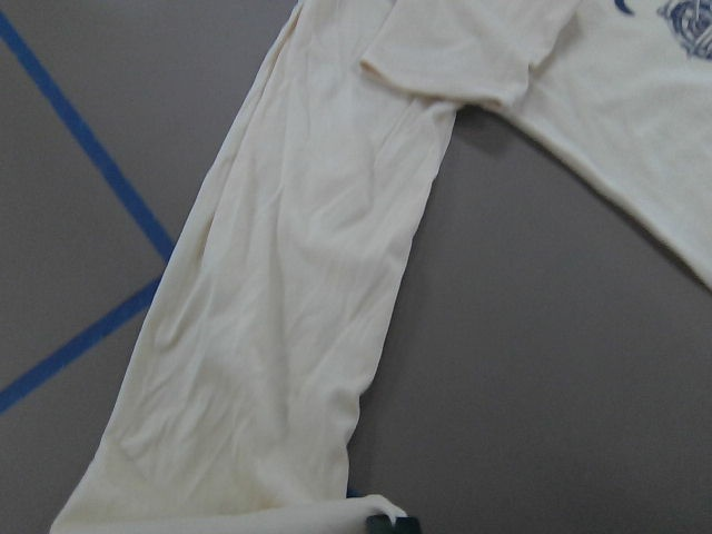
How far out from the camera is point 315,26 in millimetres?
337

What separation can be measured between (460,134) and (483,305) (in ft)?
0.355

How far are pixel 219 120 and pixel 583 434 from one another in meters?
0.265

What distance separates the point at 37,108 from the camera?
0.315 m

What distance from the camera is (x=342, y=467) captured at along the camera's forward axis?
235mm

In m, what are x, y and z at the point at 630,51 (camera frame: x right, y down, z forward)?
(0.174, -0.139, 0.329)

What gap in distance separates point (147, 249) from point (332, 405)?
132mm

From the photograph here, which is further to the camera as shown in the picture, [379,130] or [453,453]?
[379,130]

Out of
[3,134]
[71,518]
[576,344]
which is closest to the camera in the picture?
[71,518]

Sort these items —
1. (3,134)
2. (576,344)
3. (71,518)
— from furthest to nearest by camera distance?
(3,134) > (576,344) > (71,518)

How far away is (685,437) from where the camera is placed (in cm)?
25.0

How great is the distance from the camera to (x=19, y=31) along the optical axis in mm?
337

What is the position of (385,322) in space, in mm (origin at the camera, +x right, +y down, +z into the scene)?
(15, 26, 261)

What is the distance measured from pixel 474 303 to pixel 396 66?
161 millimetres

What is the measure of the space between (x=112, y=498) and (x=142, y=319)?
0.279 feet

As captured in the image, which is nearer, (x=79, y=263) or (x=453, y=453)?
(x=453, y=453)

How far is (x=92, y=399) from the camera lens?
252 millimetres

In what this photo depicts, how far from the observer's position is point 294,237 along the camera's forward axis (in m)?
0.279

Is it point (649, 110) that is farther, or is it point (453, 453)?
point (649, 110)

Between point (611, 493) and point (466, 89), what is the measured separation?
9.31 inches

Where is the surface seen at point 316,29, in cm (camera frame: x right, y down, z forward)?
(-2.6, -15.6, 33.6)

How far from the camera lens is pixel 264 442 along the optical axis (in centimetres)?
23.8

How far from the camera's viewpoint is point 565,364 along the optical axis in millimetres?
261
